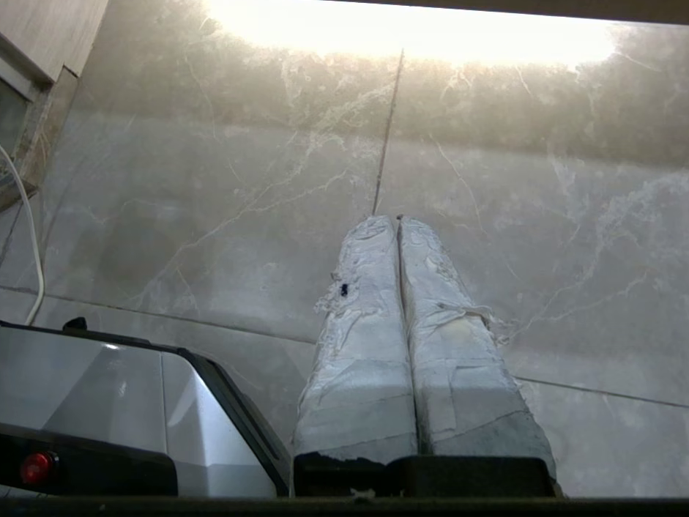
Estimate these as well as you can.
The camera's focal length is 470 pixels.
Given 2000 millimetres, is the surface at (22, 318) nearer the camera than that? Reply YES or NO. YES.
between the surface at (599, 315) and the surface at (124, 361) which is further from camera Checking the surface at (599, 315) against the surface at (124, 361), the farther from the camera turns out to be the surface at (599, 315).
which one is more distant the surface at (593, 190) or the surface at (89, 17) Of the surface at (593, 190) and the surface at (89, 17), the one farther from the camera is the surface at (89, 17).
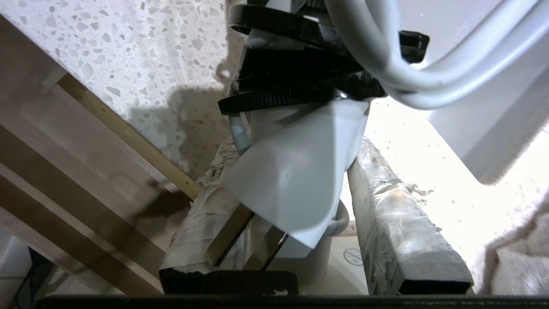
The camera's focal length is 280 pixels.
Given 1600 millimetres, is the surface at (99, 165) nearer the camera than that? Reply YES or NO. YES.
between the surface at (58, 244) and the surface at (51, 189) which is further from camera Checking the surface at (58, 244) against the surface at (51, 189), the farther from the camera turns out to be the surface at (51, 189).
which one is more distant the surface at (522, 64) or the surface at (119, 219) Of the surface at (522, 64) and the surface at (119, 219), the one farther from the camera is the surface at (119, 219).
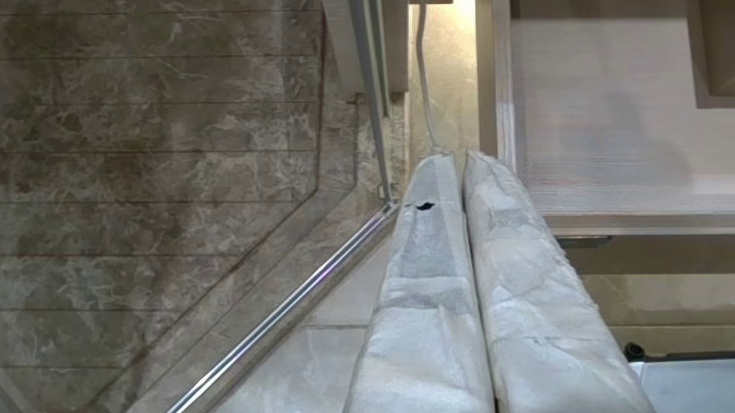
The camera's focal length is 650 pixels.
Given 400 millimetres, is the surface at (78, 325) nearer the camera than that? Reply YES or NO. NO.
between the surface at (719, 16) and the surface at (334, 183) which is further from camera Checking the surface at (719, 16) against the surface at (334, 183), the farther from the camera turns out to be the surface at (334, 183).
